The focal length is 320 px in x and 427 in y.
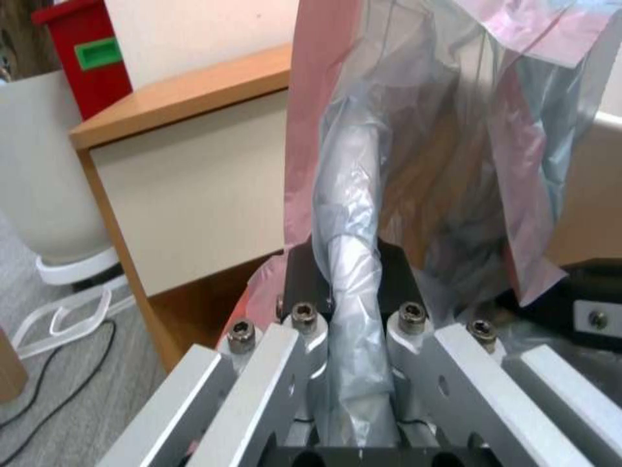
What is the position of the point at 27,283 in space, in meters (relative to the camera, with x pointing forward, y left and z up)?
(1.109, 1.005, -0.136)

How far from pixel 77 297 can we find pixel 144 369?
0.377m

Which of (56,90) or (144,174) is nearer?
(144,174)

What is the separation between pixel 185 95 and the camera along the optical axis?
33.6cm

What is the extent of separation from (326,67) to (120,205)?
0.312 m

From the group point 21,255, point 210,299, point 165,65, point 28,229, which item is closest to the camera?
point 165,65

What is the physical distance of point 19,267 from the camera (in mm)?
1217

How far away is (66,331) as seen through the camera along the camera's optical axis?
852mm

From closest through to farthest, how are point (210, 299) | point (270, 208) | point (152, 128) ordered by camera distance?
point (152, 128)
point (270, 208)
point (210, 299)

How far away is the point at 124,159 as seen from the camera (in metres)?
0.330

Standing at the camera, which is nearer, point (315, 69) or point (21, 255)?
point (315, 69)

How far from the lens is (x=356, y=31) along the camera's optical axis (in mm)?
114

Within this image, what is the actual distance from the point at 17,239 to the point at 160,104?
63.94 inches

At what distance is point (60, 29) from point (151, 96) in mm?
479

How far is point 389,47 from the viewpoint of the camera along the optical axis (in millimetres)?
109

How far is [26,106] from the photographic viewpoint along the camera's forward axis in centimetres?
76.6

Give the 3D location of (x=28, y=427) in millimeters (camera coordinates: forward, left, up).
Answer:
(659, 594, -307)

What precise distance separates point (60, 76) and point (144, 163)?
68.7cm

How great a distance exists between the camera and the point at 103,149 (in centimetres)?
32.2

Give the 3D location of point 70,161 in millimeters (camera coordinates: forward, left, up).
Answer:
(840, 646, 143)

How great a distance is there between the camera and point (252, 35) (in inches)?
25.01

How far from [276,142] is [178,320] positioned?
277 mm

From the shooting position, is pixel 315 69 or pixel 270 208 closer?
pixel 315 69
